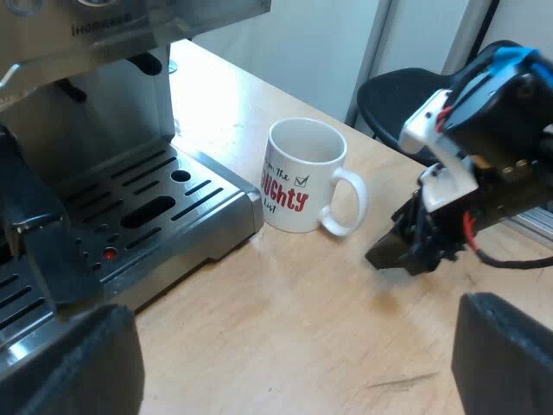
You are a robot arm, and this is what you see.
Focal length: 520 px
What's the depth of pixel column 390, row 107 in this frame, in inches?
46.5
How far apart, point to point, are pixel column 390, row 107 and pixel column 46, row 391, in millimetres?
1169
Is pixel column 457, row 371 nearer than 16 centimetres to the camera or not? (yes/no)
yes
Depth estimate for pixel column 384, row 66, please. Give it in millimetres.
1453
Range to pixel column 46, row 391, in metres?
0.080
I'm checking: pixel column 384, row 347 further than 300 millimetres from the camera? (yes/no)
yes
